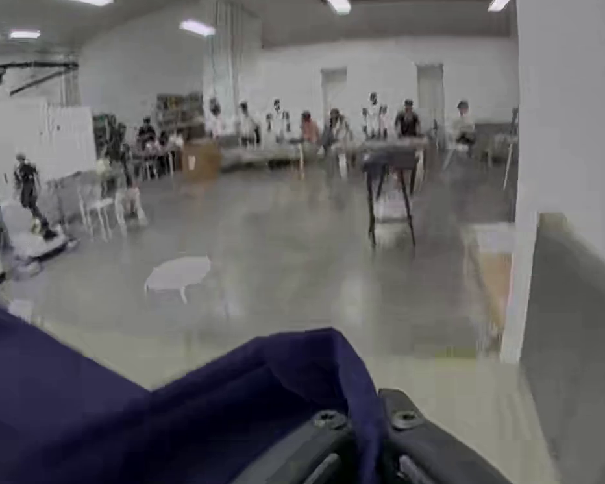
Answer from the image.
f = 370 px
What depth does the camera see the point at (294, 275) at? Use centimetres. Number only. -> 269.3
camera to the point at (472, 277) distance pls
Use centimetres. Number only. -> 230.3
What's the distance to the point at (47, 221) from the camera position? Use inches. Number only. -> 149.9
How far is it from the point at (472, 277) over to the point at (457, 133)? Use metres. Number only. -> 4.758
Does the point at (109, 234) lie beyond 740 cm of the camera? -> no
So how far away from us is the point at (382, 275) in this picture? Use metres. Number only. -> 2.536
